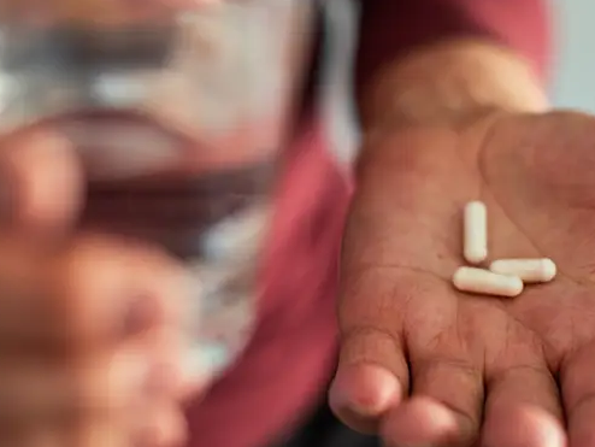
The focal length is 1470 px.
object length the white capsule near column 487, row 282: 20mm
width of the white capsule near column 487, row 282 in scene: 7mm
lens-to-white capsule near column 487, row 282 distance: 414mm
